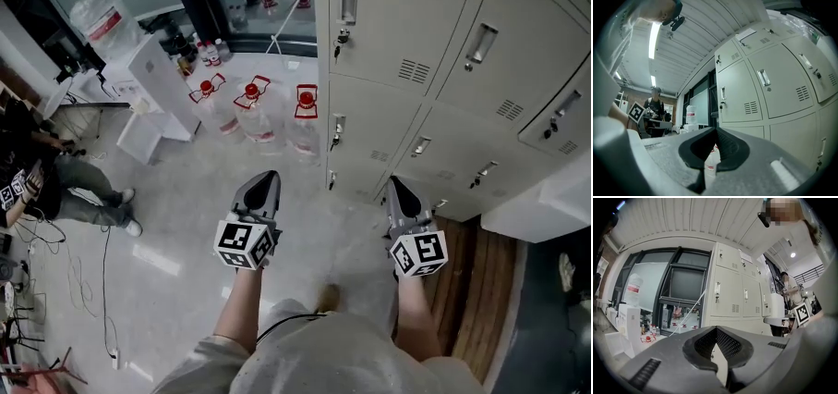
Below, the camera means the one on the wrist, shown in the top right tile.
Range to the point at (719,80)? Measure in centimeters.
approx. 52 centimeters

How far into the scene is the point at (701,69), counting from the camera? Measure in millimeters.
approx. 1978 millimeters

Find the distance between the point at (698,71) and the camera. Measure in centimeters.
approx. 211 centimeters

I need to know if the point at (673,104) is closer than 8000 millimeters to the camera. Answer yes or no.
yes

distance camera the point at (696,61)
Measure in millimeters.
approx. 1906 millimeters

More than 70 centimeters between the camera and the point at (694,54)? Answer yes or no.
yes

